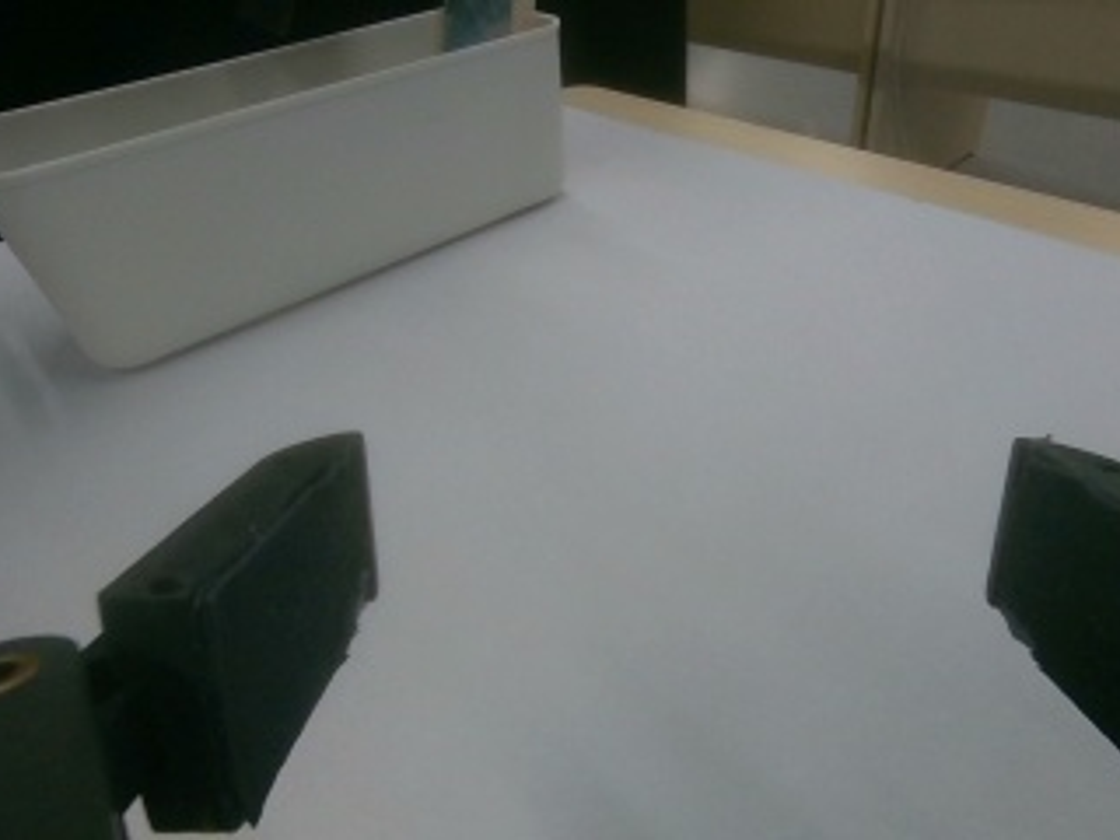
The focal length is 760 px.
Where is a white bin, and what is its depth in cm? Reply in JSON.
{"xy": [197, 194], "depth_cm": 31.4}
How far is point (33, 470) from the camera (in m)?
0.29
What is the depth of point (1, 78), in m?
0.54
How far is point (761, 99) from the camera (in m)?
2.59
